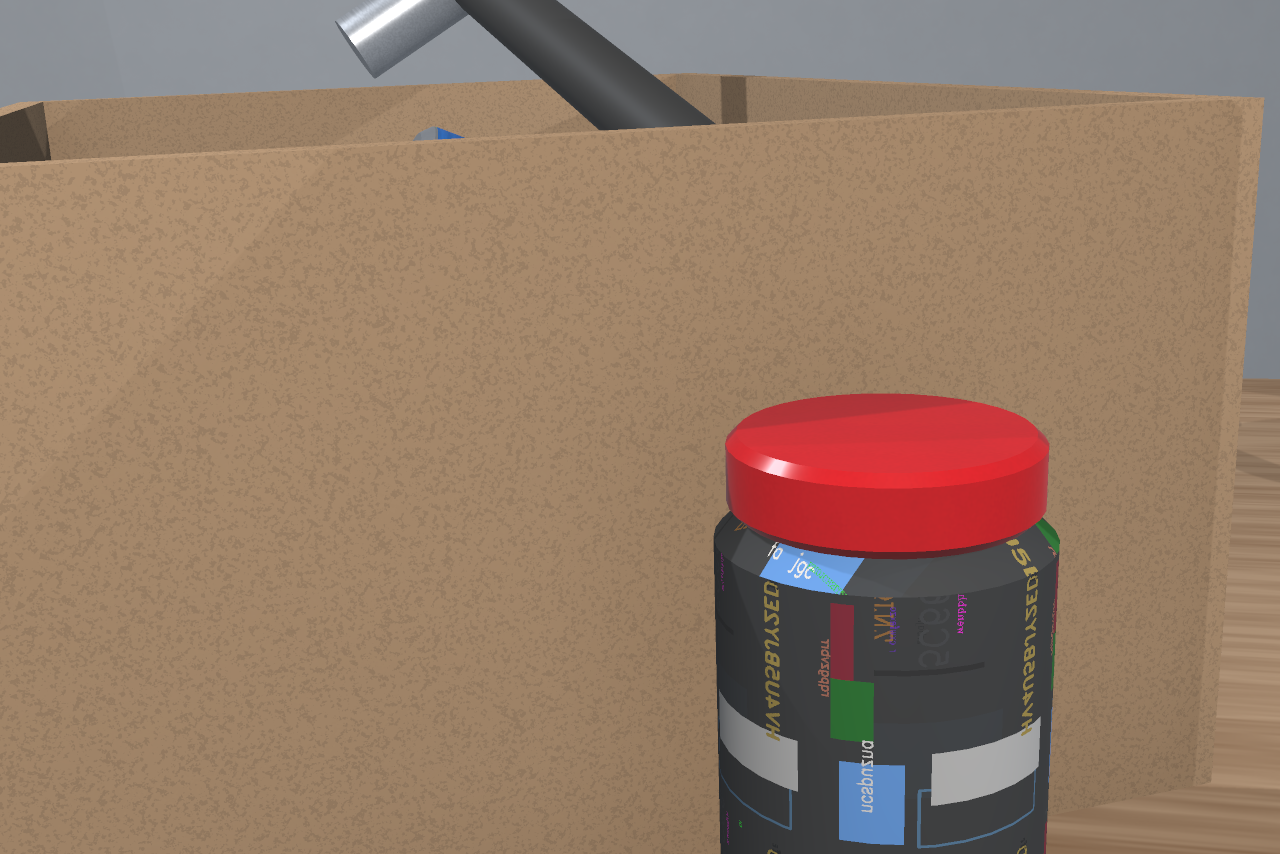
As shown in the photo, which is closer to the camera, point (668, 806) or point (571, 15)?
point (668, 806)

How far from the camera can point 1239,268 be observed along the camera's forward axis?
330mm

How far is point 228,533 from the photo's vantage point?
27.7cm

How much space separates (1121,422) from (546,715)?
147 millimetres

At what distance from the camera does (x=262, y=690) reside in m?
0.287

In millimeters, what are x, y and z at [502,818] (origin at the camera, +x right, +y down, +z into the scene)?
(-30, 84, 309)

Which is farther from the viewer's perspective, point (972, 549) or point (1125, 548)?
point (1125, 548)

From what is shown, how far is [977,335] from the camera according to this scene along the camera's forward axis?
1.031ft

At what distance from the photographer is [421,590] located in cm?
29.1

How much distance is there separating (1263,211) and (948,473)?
3.128 m

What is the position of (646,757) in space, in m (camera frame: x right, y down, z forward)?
(0.001, 0.073, 0.316)

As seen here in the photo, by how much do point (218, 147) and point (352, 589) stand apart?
0.395m

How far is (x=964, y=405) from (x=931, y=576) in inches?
1.94

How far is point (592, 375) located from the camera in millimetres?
291

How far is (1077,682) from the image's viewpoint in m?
0.345

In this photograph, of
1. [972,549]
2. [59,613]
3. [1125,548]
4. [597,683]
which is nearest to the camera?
[972,549]

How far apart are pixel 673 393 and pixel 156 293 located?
0.103 metres

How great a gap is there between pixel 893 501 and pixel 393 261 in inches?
4.17

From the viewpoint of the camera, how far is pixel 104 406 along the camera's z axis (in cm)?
26.5

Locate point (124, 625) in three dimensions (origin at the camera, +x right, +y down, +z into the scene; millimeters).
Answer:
(-99, 38, 275)

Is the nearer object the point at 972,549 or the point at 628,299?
the point at 972,549

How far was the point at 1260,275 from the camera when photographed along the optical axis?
308.9 centimetres

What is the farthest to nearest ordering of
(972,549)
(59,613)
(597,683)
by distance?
(597,683), (59,613), (972,549)
